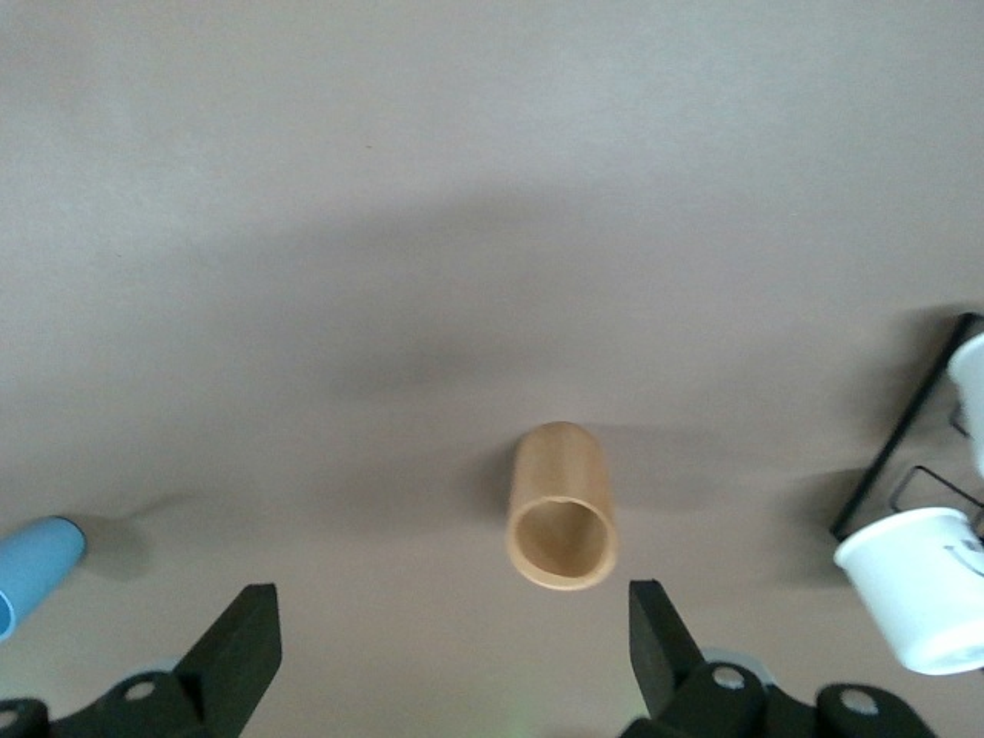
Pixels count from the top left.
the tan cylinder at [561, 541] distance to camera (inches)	19
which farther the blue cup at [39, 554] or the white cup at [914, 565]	blue cup
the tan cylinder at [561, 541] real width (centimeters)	7
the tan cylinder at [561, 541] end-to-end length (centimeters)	14
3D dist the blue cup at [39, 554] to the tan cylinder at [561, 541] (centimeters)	50
